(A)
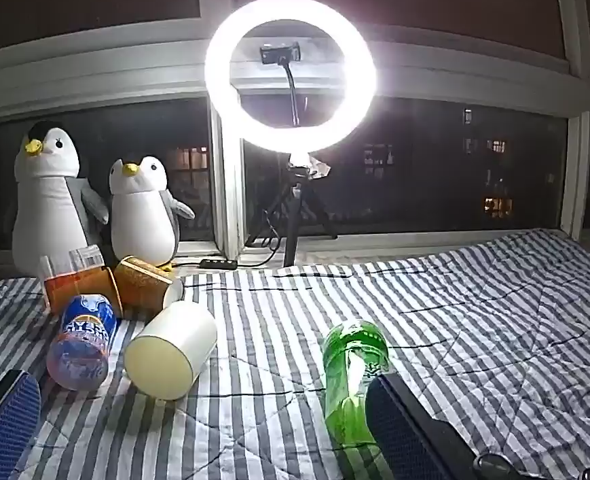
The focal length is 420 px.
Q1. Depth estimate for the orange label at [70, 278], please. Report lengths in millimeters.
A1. Somewhere near 501 millimeters.

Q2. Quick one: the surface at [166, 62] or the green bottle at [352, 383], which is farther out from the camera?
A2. The surface at [166, 62] is further away.

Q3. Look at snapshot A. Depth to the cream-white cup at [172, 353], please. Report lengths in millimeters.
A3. Close to 353 millimeters.

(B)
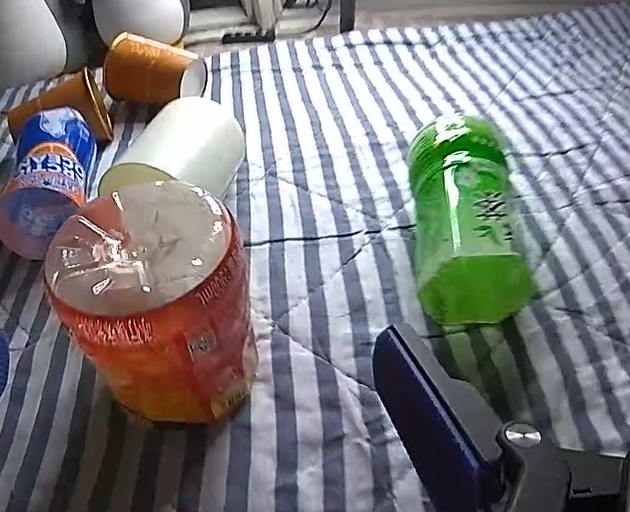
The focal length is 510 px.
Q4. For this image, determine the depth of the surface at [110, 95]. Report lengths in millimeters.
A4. Roughly 442 millimeters.

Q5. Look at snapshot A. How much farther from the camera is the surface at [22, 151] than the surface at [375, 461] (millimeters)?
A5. About 291 millimeters.

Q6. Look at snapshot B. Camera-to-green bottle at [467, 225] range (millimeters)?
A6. The camera is 240 millimeters from the green bottle at [467, 225].

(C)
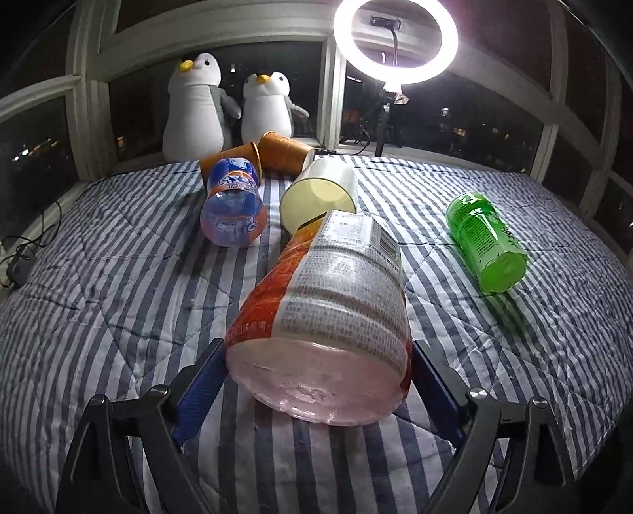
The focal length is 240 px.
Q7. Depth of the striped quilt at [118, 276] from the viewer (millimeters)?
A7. Roughly 188 millimeters from the viewpoint.

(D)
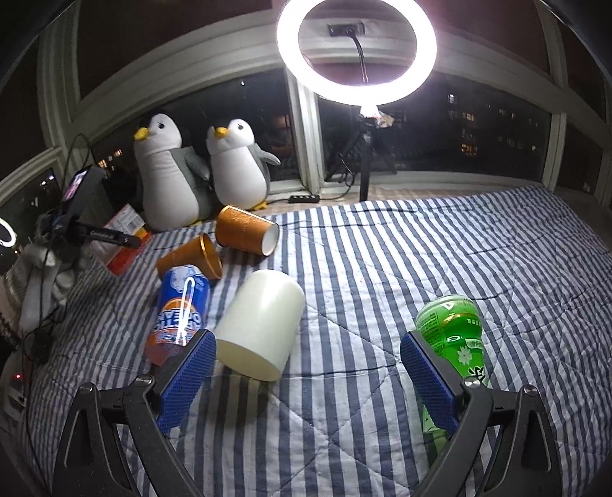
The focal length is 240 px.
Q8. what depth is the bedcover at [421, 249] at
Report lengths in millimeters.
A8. The bedcover at [421, 249] sits about 323 millimeters away.

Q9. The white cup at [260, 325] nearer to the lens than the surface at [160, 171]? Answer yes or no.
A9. yes

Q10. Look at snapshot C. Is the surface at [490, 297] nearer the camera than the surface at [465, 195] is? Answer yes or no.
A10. yes

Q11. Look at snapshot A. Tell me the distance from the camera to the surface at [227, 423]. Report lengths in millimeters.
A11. 342 millimeters from the camera.

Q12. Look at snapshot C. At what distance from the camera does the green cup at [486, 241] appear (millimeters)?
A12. Around 192 millimeters.

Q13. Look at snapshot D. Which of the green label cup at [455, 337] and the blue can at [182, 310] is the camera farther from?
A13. The blue can lies farther out.

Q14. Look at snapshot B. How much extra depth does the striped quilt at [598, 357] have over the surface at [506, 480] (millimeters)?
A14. 167 millimeters behind.

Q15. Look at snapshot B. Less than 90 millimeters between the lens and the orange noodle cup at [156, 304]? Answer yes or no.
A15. no

